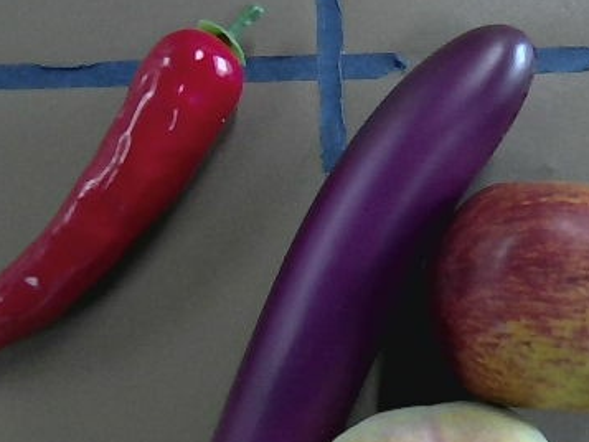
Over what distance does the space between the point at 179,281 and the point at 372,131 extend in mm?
91

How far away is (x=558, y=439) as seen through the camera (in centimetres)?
26.0

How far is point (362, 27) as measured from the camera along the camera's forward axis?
0.959ft

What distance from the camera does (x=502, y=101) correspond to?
9.56 inches

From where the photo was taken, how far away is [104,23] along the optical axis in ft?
0.990

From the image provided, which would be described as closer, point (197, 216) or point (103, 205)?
point (103, 205)

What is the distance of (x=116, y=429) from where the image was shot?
0.276 m

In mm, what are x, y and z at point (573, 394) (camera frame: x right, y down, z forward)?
(77, 48, 204)

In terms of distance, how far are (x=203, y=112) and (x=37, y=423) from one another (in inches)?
4.95

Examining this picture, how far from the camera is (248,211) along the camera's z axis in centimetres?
28.4

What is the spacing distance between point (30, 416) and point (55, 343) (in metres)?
0.027

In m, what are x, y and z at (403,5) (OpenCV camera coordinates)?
(0.042, -0.082, 0.292)

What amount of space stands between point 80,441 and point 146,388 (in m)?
0.030

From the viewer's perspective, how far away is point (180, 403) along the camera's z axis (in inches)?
10.81

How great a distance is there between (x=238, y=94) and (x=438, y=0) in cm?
8.5

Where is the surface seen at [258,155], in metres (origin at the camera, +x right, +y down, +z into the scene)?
(-0.013, -0.024, 0.287)

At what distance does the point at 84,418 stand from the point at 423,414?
0.418ft

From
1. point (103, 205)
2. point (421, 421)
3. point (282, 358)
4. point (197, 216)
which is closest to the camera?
point (421, 421)

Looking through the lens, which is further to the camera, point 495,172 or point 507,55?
point 495,172

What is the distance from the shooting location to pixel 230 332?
0.909ft

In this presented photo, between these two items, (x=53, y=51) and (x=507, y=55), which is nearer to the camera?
(x=507, y=55)

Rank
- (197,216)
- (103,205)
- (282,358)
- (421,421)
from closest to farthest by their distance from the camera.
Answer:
(421,421) < (282,358) < (103,205) < (197,216)

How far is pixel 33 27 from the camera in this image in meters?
0.304
